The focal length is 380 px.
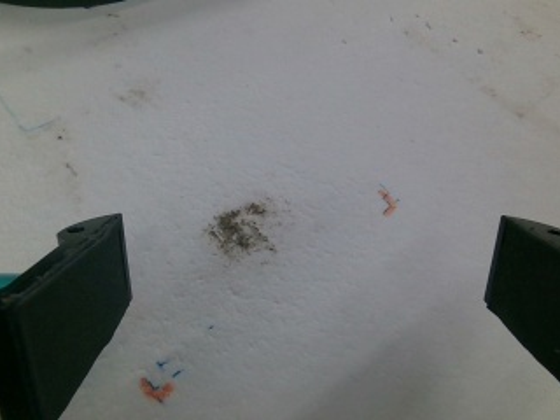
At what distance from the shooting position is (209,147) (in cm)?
14.6

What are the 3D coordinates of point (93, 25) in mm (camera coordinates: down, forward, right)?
(-86, 173, -87)

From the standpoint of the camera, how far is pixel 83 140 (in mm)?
140

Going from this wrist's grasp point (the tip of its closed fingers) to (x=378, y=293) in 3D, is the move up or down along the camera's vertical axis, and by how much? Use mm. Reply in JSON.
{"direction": "down", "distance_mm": 20}

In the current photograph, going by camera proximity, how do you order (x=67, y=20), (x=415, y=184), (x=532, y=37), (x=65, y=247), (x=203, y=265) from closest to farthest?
(x=65, y=247) → (x=203, y=265) → (x=415, y=184) → (x=67, y=20) → (x=532, y=37)

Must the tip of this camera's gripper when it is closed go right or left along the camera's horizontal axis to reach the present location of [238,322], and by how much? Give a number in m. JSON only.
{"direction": "left", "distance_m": 0.019}

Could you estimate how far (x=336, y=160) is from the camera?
0.152m

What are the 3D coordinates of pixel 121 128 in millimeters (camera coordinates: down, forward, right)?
(-32, 145, -61)

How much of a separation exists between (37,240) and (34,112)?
0.056 metres

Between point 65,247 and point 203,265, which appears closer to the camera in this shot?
point 65,247

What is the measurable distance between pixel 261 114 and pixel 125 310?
0.308 ft

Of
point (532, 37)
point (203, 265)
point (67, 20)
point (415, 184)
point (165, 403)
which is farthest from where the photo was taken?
point (532, 37)

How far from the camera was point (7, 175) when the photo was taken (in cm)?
12.8

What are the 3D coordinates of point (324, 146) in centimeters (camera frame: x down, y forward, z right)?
(-2.6, 15.5, 1.8)

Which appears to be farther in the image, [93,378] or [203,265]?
[203,265]

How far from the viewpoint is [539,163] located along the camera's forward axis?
0.167 metres

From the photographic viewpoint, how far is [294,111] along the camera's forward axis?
0.163 m

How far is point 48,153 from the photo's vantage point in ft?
0.444

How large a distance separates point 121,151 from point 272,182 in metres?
0.057

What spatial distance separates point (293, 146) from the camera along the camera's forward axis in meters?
0.153

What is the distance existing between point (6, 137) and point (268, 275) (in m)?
0.109

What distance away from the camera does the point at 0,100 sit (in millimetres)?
144

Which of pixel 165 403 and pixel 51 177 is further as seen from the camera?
pixel 51 177

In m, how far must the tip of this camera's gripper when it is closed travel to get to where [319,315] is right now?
0.027

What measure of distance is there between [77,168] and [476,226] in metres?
0.149

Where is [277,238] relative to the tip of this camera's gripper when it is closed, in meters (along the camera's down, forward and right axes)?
(0.002, 0.017, -0.007)

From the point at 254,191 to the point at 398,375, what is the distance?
0.076 metres
